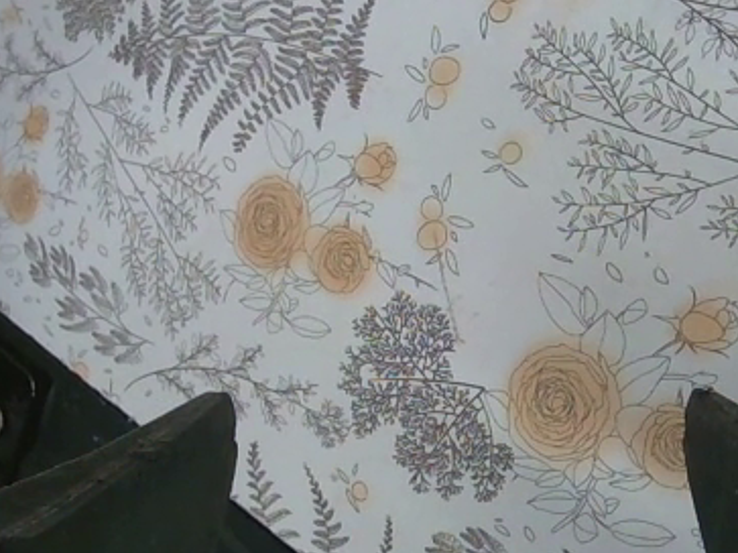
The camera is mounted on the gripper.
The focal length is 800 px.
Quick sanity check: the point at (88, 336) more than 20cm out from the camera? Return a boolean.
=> true
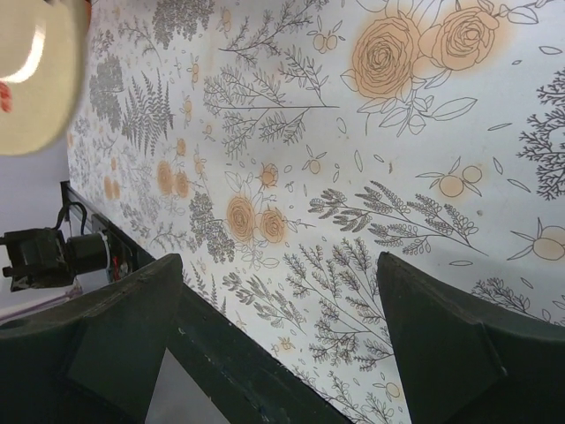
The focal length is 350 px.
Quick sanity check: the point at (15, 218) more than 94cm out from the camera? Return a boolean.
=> false
